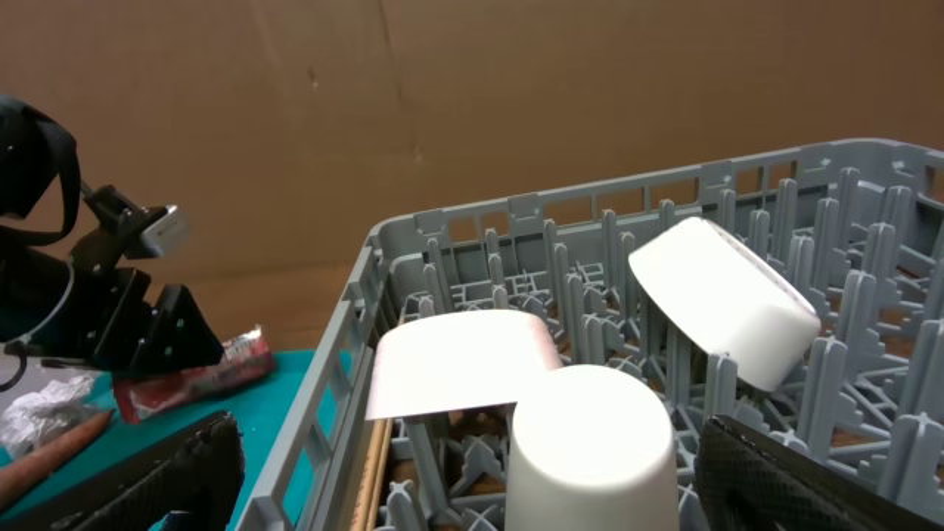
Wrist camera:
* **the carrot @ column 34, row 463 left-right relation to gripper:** left
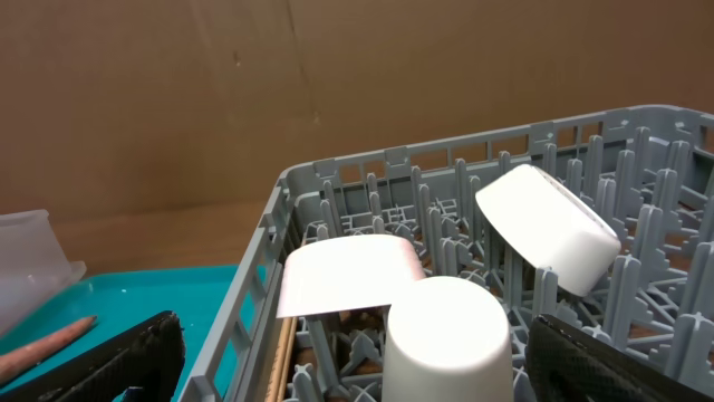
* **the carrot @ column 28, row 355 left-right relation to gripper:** left
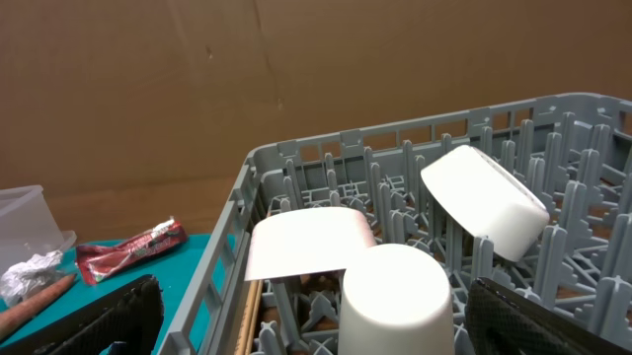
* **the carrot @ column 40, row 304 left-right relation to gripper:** left
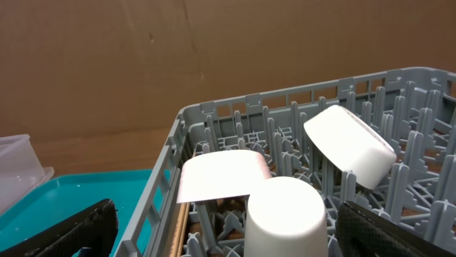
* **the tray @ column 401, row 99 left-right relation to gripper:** right
